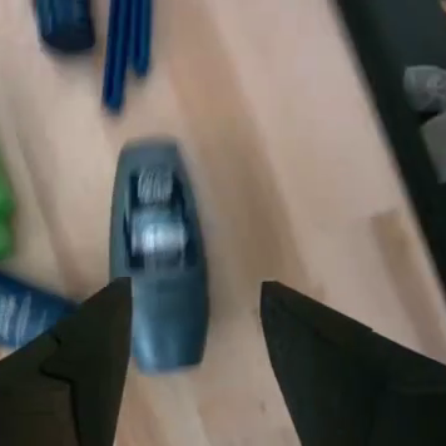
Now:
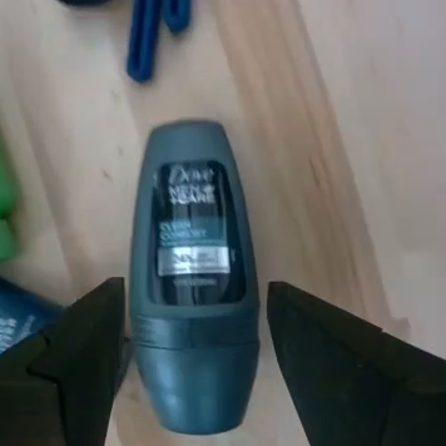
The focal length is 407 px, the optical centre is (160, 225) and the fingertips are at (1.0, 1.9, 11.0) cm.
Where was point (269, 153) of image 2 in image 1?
[212, 165]
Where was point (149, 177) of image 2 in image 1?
[122, 184]
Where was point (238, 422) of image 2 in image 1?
[198, 359]
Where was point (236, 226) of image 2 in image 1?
[188, 217]
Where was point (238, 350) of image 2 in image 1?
[194, 303]
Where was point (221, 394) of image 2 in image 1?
[182, 336]
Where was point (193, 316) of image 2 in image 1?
[159, 280]
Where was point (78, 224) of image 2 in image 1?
[65, 225]
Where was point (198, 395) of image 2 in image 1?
[165, 338]
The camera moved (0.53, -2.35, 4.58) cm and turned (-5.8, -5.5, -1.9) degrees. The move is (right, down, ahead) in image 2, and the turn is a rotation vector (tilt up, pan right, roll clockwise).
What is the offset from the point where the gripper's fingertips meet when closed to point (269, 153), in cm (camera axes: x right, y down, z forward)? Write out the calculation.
Match in image 1: (212, 165)
Lens distortion: small
Corrected for the turn = (212, 165) rotated by (5.8, 5.5, 1.9) degrees = (257, 123)
Disparity in y = 123 - 153 = -30 px
Pixels from centre = 123 - 225 = -102 px
Depth = (focal length × move down - pixels from centre × move ahead) / disparity = (407 × (-2.35) - (-102) × 4.58) / (-30) = (-956.45 - (-467.16)) / (-30) = -489.29 / (-30) = 16.3 cm
Right of the camera = (x - centre x) × depth / focal length = (269 - 160) × 16.3 / 407 = 4.4 cm
Down from the camera = (y - centre y) × depth / focal length = (153 - 225) × 16.3 / 407 = -2.9 cm
Offset = (right, down, depth) - fingertips = (4.4, -2.9, 16.3) - (1.0, 1.9, 11.0) = (3.4, -4.8, 5.3) cm
If I closed now, would that point be between the fingertips? no
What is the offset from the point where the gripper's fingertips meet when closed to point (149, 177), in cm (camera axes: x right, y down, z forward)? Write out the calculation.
Match in image 1: (122, 184)
Lens distortion: small
Corrected for the turn = (122, 184) rotated by (5.8, 5.5, 1.9) degrees = (163, 141)
Disparity in y = 141 - 177 = -36 px
Pixels from centre = 141 - 225 = -84 px
Depth = (focal length × move down - pixels from centre × move ahead) / disparity = (407 × (-2.35) - (-84) × 4.58) / (-36) = (-956.45 - (-384.72)) / (-36) = -571.73 / (-36) = 15.9 cm
Right of the camera = (x - centre x) × depth / focal length = (149 - 160) × 15.9 / 407 = -0.4 cm
Down from the camera = (y - centre y) × depth / focal length = (177 - 225) × 15.9 / 407 = -1.9 cm
Offset = (right, down, depth) - fingertips = (-0.4, -1.9, 15.9) - (1.0, 1.9, 11.0) = (-1.4, -3.8, 4.9) cm
If I closed now, would that point be between the fingertips? no
